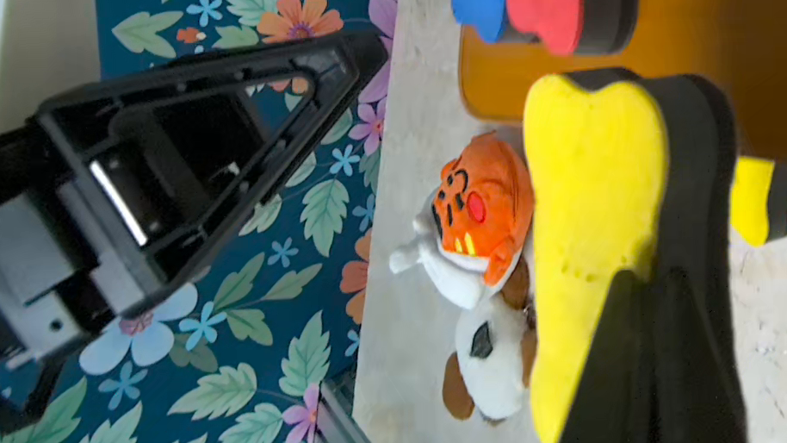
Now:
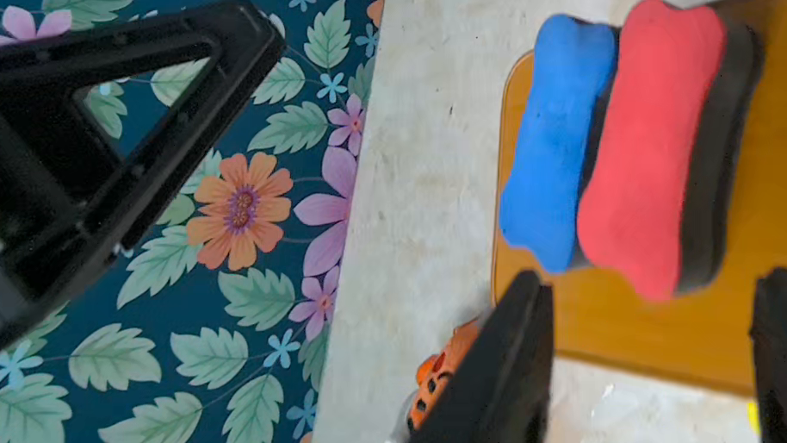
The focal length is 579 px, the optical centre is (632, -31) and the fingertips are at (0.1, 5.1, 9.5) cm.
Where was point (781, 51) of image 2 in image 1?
out of view
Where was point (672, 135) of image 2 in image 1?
out of view
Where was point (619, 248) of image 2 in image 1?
[536, 13]
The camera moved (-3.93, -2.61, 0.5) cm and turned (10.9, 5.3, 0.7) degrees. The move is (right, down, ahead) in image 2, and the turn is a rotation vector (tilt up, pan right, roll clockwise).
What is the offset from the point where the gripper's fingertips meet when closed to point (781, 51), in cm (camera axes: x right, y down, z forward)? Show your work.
Match in image 1: out of view, so can't triangulate
Depth ≈ 15.9 cm
Right of the camera ≈ 4.1 cm
Down from the camera ≈ 2.1 cm
From the fingertips = (right, down, depth) - fingertips = (4.1, 2.1, 15.9) - (0.1, 5.1, 9.5) = (4.0, -3.0, 6.4) cm
Between the fingers? no
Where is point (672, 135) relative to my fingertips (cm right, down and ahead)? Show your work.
Match in image 1: out of view, so can't triangulate
Depth ≈ 15.1 cm
Right of the camera ≈ 1.1 cm
Down from the camera ≈ 4.0 cm
From the fingertips = (right, down, depth) - fingertips = (1.1, 4.0, 15.1) - (0.1, 5.1, 9.5) = (1.0, -1.1, 5.6) cm
Between the fingers? no
